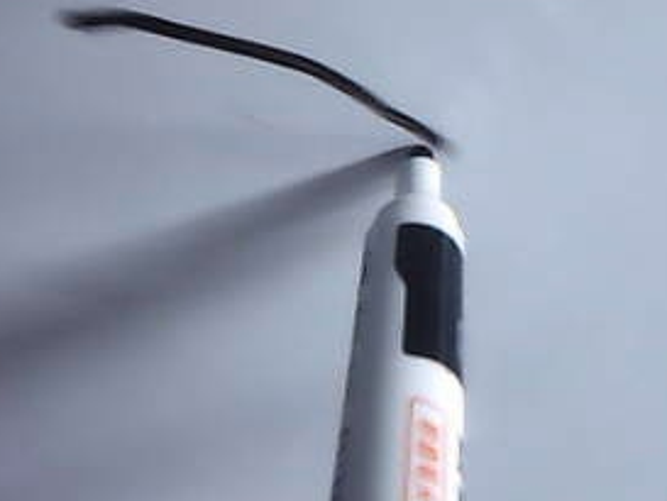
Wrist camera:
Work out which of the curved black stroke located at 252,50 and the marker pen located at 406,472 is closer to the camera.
The marker pen.
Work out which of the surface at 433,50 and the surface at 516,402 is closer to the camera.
The surface at 433,50.
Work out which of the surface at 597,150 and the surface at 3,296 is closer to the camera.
The surface at 597,150.
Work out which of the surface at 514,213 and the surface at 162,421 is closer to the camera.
The surface at 514,213.
